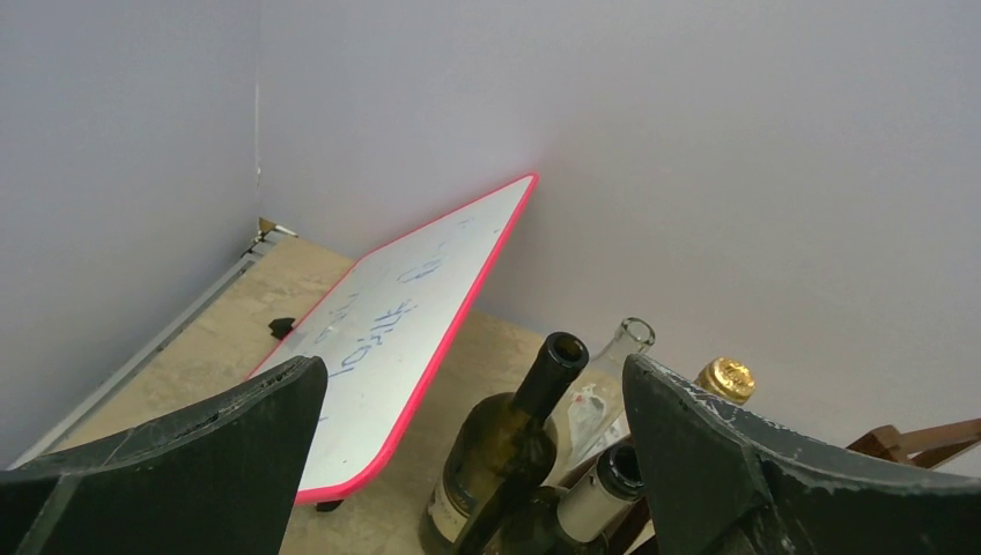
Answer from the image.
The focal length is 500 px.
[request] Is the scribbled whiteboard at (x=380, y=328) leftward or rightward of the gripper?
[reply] left
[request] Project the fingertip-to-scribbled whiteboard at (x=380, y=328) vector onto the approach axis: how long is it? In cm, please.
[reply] 16.8
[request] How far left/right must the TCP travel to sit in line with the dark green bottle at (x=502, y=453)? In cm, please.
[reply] right: 1.1
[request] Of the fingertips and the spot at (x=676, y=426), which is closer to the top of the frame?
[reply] the fingertips
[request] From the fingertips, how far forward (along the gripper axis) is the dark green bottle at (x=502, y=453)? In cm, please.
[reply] 6.4
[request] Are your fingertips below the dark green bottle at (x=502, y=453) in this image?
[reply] no
